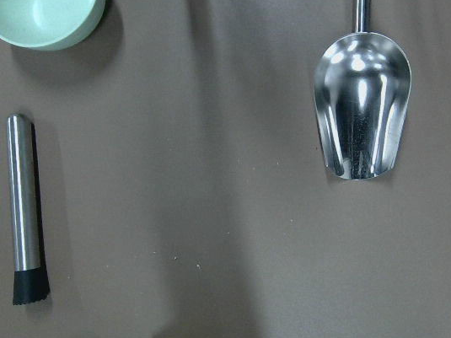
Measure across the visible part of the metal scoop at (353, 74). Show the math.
True span ≈ 9.4 cm
Opposite edges: (314, 74), (410, 74)
Span in pixels = 410 - 314 = 96 px
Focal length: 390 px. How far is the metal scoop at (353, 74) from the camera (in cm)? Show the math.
Distance from the camera = focal length · true span / span in pixels = 390 · 9.4 / 96 = 38.2 cm
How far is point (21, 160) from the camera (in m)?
0.426
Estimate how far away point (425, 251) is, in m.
0.414
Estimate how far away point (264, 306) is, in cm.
42.0
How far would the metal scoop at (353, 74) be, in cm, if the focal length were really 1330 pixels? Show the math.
Distance from the camera = focal length · true span / span in pixels = 1330 · 9.4 / 96 = 130.2 cm
